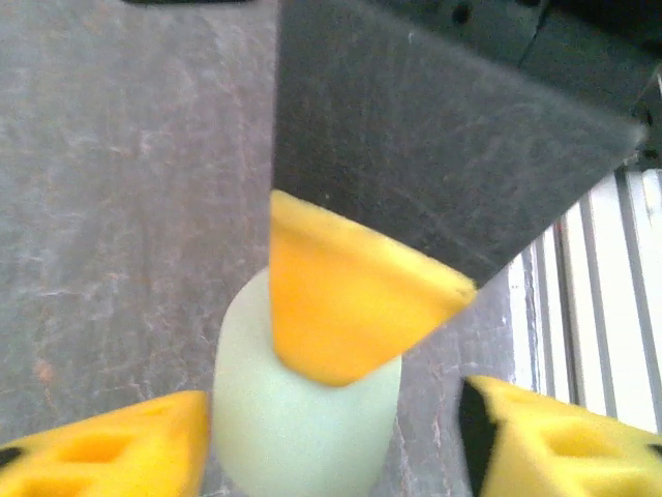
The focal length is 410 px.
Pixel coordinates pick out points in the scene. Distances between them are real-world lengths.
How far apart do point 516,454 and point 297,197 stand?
0.176 feet

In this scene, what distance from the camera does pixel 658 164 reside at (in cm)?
31.5

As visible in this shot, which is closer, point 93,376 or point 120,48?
point 93,376

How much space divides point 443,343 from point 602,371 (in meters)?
0.104

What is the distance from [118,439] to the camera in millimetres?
71

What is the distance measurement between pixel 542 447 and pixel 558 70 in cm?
5.9

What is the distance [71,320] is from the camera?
0.316 metres

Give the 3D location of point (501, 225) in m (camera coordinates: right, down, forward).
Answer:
(0.027, -0.004, 0.063)

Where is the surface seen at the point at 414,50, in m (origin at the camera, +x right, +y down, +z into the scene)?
(0.013, -0.030, 0.060)

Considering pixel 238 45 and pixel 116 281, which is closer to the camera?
pixel 116 281

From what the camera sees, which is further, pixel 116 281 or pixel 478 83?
pixel 116 281

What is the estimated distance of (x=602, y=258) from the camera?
0.968 ft

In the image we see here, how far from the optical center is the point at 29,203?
0.358 metres

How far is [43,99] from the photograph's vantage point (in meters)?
0.399

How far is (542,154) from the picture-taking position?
6.2 centimetres

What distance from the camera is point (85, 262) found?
33.3 centimetres

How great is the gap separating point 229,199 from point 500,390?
294mm

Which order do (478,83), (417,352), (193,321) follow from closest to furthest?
(478,83) < (417,352) < (193,321)

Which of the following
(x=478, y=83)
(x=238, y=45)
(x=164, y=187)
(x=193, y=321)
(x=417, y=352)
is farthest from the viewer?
(x=238, y=45)

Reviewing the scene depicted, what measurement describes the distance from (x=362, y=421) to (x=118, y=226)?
0.317 meters

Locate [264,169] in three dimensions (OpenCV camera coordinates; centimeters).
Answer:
(-5.3, -6.9, 34.8)

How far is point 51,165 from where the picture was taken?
0.371 meters
